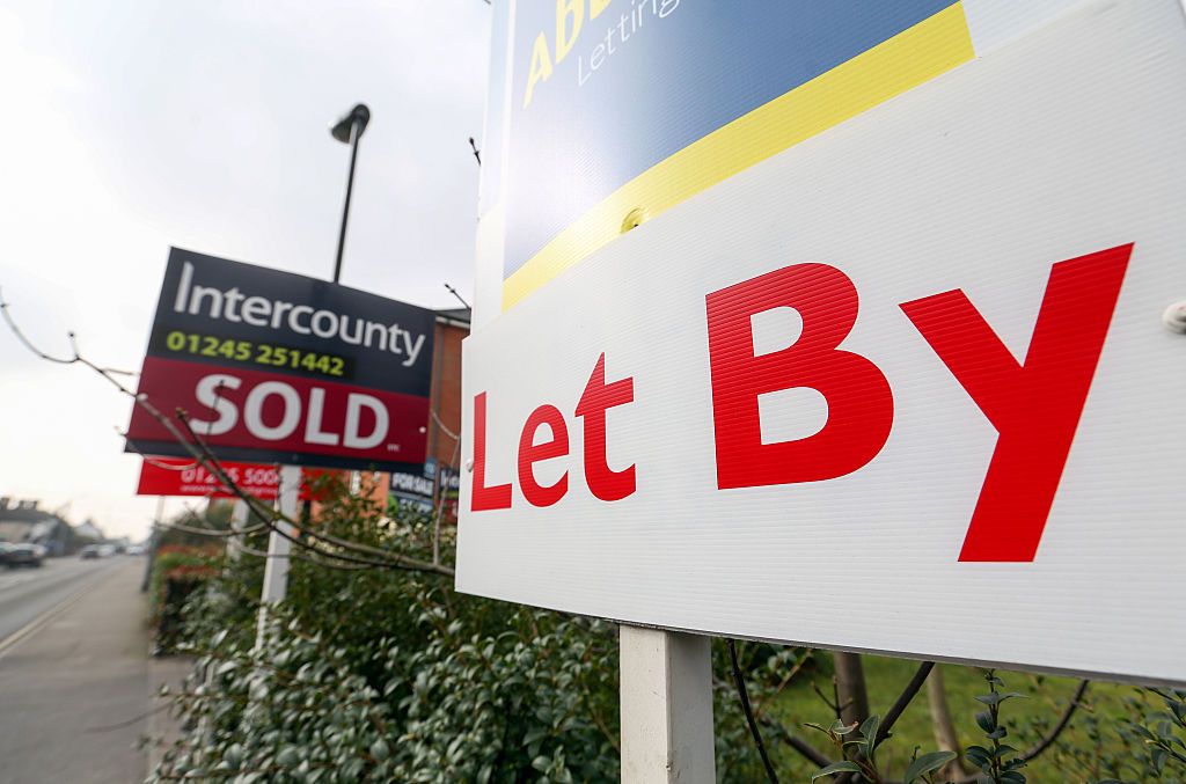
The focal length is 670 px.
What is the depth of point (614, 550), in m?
0.703
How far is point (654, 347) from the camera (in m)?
0.701
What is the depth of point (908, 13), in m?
0.626
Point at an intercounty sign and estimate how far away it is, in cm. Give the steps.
Location: (285, 368)
Endpoints: (149, 342), (427, 396)
Size in the image = √((427 − 149)² + (396 − 342)²) = 283 px
Actual size ≈ 70.9 cm
Distance = focal length × actual size ÷ size in the image = 670 × 70.9 ÷ 283 = 167.9 cm
